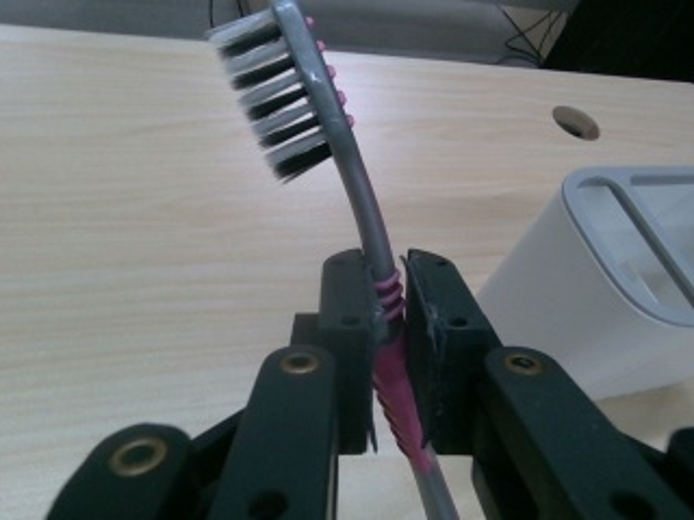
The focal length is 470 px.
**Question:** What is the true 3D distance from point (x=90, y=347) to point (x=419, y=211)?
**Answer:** That's roughly 220 millimeters.

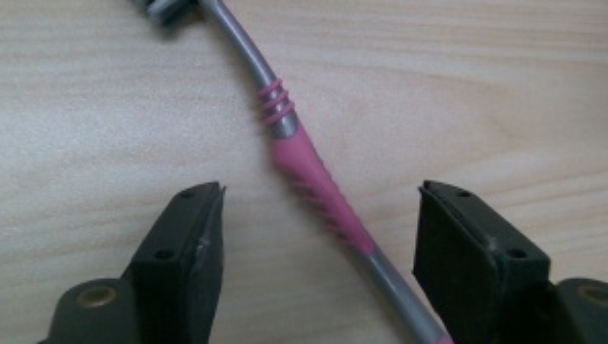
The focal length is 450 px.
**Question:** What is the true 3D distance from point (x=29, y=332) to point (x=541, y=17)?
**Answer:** That's roughly 184 millimeters.

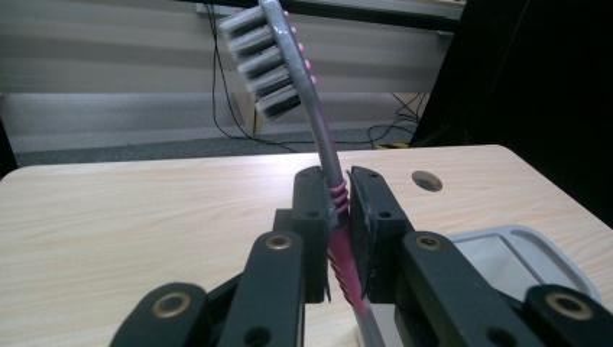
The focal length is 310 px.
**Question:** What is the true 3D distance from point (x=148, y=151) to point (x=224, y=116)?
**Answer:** That's roughly 388 millimeters.

